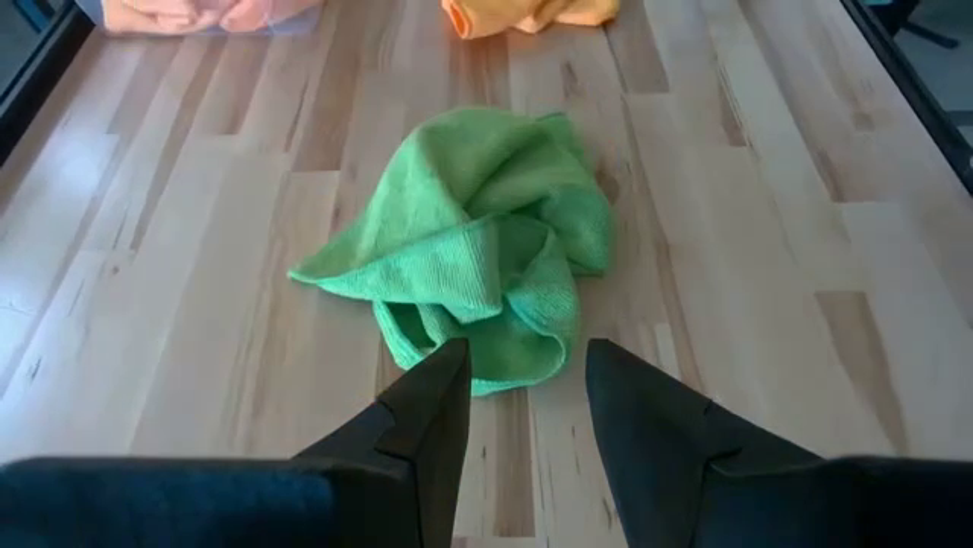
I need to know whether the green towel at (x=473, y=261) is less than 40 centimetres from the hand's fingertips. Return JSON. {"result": true}
